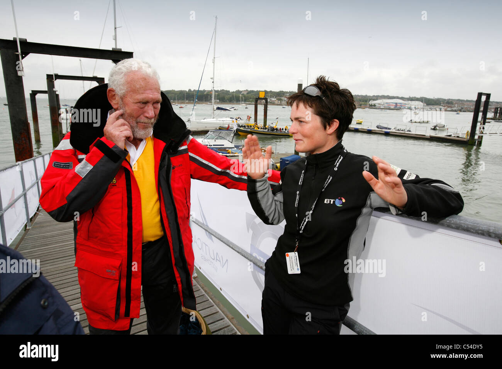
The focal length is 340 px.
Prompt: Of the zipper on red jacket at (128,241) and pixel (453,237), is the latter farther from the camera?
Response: no

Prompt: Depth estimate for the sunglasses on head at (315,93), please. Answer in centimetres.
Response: 99.5 cm

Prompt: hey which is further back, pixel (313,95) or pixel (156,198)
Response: pixel (156,198)

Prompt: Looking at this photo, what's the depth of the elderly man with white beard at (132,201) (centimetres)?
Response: 108.1 cm

